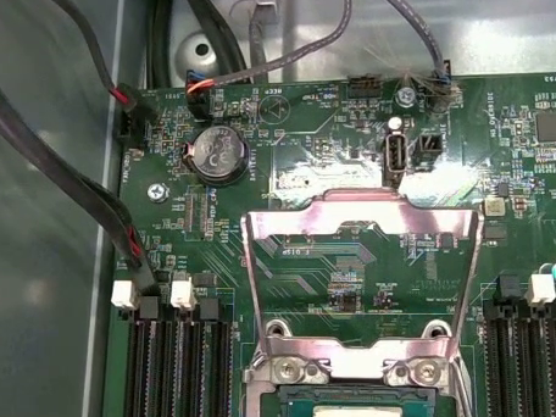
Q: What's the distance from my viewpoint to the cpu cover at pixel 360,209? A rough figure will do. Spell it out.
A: One hundred nineteen millimetres
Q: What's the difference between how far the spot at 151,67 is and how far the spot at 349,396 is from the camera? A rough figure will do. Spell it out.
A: Sixty-eight millimetres
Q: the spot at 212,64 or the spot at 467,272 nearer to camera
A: The spot at 467,272
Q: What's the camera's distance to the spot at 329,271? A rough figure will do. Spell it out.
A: One hundred seventy-one millimetres
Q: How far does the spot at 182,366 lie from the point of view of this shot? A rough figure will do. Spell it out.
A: One hundred sixty-six millimetres
